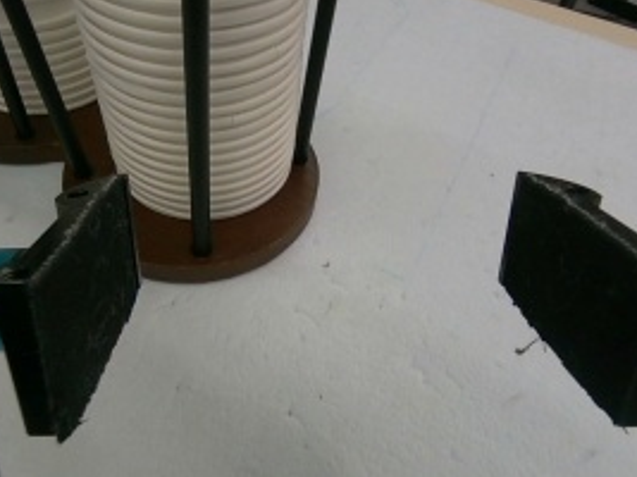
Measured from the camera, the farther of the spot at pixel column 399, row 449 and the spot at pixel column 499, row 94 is the spot at pixel column 499, row 94.
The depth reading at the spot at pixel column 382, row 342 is 0.189 m.
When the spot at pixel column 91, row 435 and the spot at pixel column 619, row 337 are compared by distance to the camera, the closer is the spot at pixel column 619, row 337.
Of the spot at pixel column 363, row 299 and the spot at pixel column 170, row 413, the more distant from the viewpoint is the spot at pixel column 363, row 299.
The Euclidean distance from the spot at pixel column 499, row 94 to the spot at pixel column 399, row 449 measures 0.211 m.
